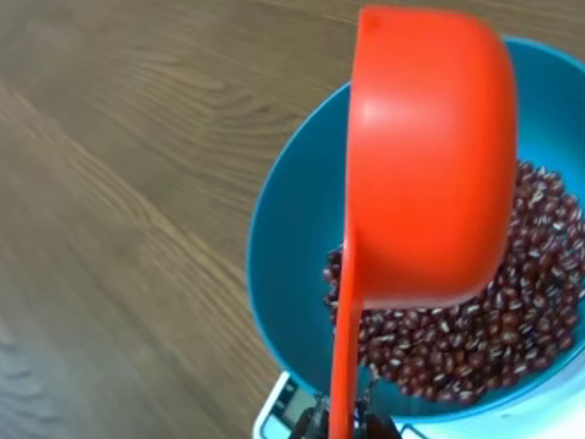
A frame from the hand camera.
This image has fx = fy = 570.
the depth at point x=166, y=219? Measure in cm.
It's roughly 48 cm from the lens.
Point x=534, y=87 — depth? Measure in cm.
I'd say 24 cm.
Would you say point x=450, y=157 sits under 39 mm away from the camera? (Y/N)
N
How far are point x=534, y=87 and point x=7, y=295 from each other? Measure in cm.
roughly 49 cm
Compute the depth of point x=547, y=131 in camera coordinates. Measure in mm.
257 mm.
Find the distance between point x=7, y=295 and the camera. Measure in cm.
Close to 55 cm.
